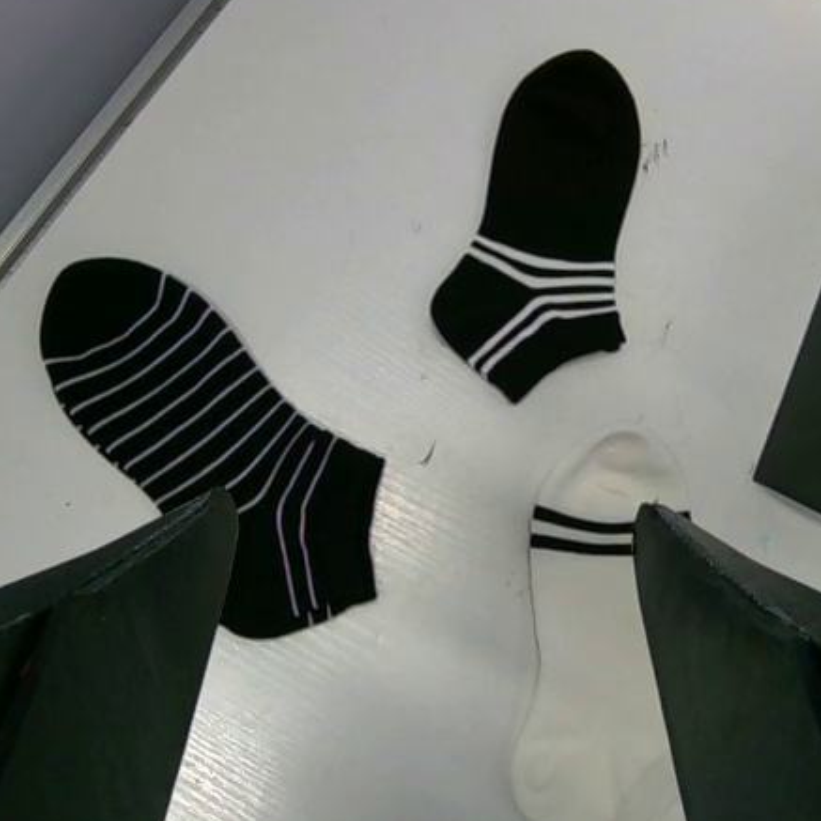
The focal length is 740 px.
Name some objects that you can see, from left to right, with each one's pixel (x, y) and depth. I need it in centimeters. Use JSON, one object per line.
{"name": "black striped sock", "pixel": [153, 374], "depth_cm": 34.7}
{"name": "black striped sock", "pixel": [532, 294], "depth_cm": 38.1}

